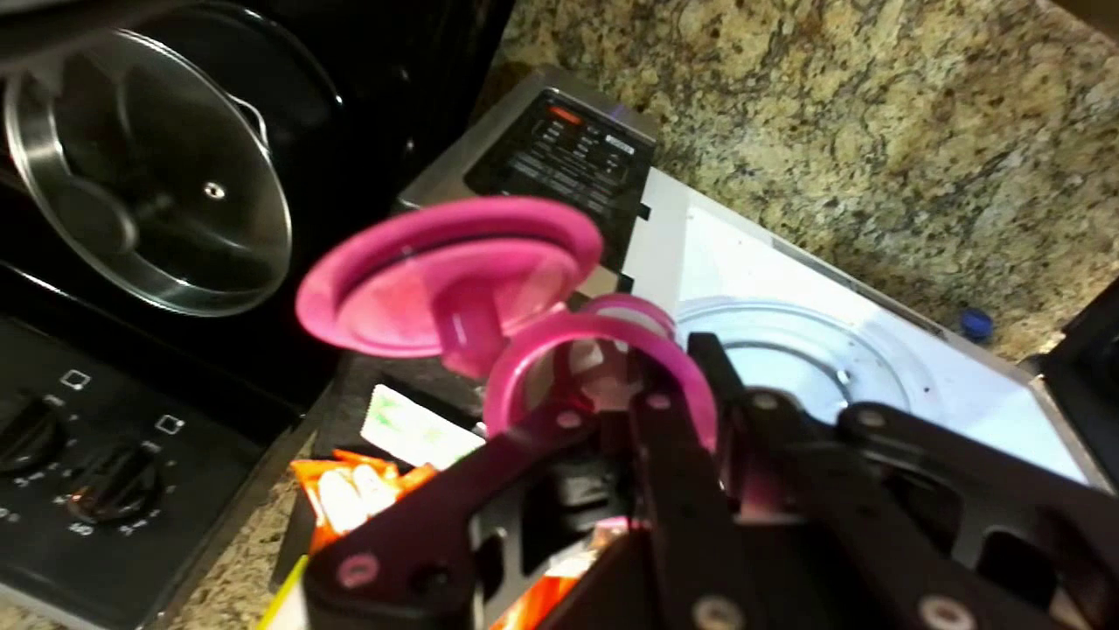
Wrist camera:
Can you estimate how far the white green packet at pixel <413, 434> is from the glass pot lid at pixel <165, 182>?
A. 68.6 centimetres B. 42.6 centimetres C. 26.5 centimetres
C
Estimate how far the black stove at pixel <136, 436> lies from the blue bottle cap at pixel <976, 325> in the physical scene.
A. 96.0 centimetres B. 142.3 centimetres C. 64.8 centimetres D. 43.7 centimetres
C
